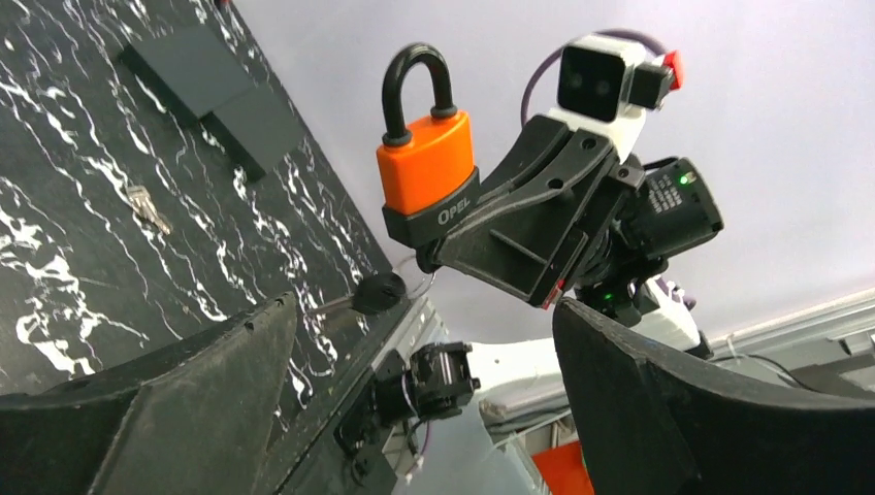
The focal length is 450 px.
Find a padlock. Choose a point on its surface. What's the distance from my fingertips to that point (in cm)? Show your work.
Where the fingertips would meet: pixel (422, 305), depth ≈ 14.9 cm
Padlock: pixel (429, 174), depth ≈ 16.9 cm
Forward = object depth - fingertip depth = 16.9 - 14.9 = 2.0 cm
Right of the fingertips ≈ 0.2 cm
Down from the fingertips ≈ -4.7 cm
Straight-line distance = √(forward² + right² + down²) = √(2.0² + 0.2² + (-4.7)²) = 5.1 cm
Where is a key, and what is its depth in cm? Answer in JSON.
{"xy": [381, 289], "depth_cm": 21.8}
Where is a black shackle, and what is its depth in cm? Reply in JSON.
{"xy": [417, 54], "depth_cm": 14.9}
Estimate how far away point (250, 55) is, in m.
0.720
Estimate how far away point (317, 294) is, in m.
0.609
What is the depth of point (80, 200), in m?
0.387
